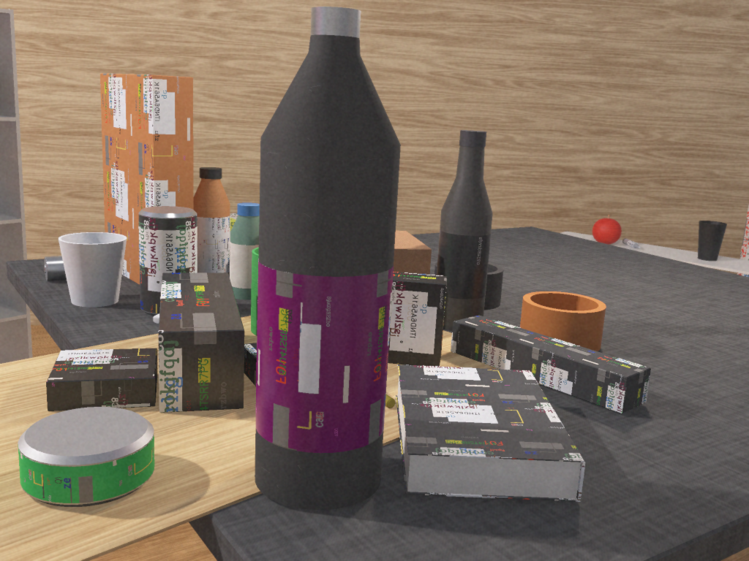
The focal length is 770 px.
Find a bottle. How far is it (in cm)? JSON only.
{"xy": [466, 233], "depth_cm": 87.1}
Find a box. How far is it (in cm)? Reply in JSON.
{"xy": [200, 344], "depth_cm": 62.1}
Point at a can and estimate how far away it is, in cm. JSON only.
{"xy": [86, 456], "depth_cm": 47.5}
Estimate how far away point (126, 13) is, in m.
2.993
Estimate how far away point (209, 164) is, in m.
3.162
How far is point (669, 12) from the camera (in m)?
3.202
